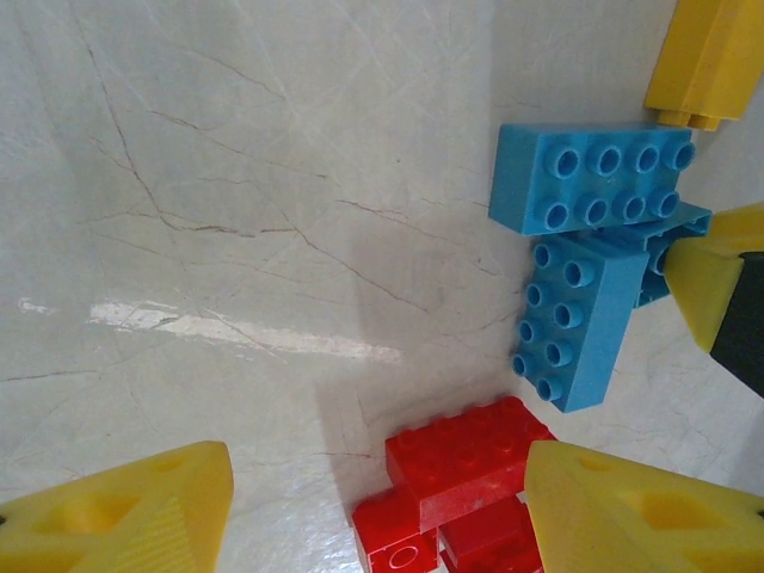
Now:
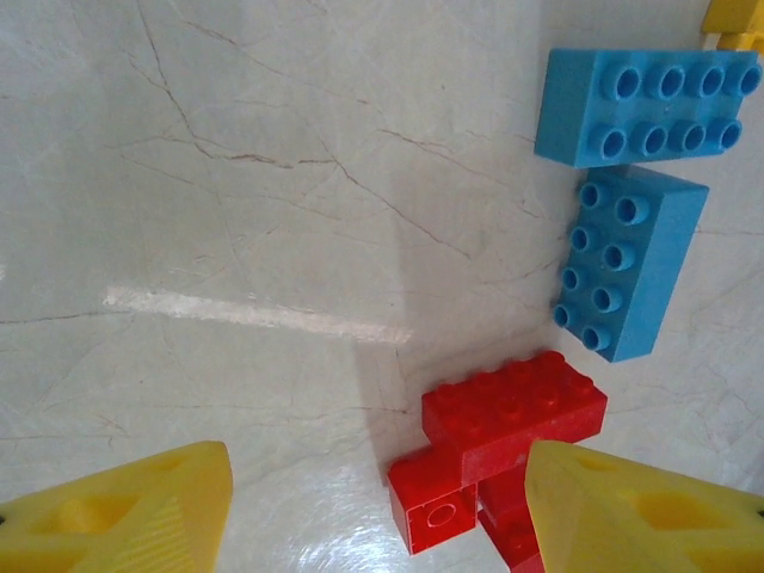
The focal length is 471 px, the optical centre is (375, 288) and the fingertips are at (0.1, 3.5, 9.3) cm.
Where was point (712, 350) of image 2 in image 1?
[671, 390]
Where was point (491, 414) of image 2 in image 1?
[449, 462]
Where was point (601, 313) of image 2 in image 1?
[552, 366]
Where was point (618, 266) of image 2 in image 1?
[567, 324]
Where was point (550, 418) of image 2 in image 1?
[506, 466]
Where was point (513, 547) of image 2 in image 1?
out of view
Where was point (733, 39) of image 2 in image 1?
[671, 116]
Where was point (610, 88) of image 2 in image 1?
[551, 167]
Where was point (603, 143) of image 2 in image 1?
[547, 216]
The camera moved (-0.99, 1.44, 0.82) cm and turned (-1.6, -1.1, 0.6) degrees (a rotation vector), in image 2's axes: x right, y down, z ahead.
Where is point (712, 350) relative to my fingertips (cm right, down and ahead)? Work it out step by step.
Same point in image 1: (671, 390)
Lens distortion: small
Corrected for the turn = (671, 390) rotated by (1.6, 1.1, -0.6) degrees = (683, 374)
Parallax in x = 683 - 712 = -29 px
Pixels from centre = 683 - 375 = 308 px
Depth = (focal length * move right - pixels from centre * move ahead) / parallax = (471 * (-0.99) - 308 * 0.82) / (-29) = (-466.29 - 252.56) / (-29) = -718.85 / (-29) = 24.8 cm
Right of the camera ≈ 18.0 cm
Down from the camera ≈ 3.3 cm
From the fingertips = (right, down, depth) - fingertips = (18.0, 3.3, 24.8) - (0.1, 3.5, 9.3) = (17.9, -0.2, 15.5) cm
Is that point where the fingertips would close? no
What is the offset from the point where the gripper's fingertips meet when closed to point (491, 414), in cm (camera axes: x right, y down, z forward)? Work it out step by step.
Same point in image 1: (449, 462)
Lens distortion: small
Corrected for the turn = (449, 462) rotated by (1.6, 1.1, -0.6) degrees = (459, 447)
Parallax in y = 447 - 414 = 33 px
Pixels from centre = 447 - 288 = 159 px
Depth = (focal length * move down - pixels from centre * move ahead) / parallax = (471 * 1.44 - 159 * 0.82) / 33 = (678.24 - 130.38) / 33 = 547.86 / 33 = 16.6 cm
Right of the camera = (x - centre x) * depth / focal length = (491 - 375) * 16.6 / 471 = 4.1 cm
Down from the camera = (y - centre y) * depth / focal length = (414 - 288) * 16.6 / 471 = 4.4 cm
From the fingertips = (right, down, depth) - fingertips = (4.1, 4.4, 16.6) - (0.1, 3.5, 9.3) = (4.0, 0.9, 7.3) cm
Is that point where the fingertips would close? no
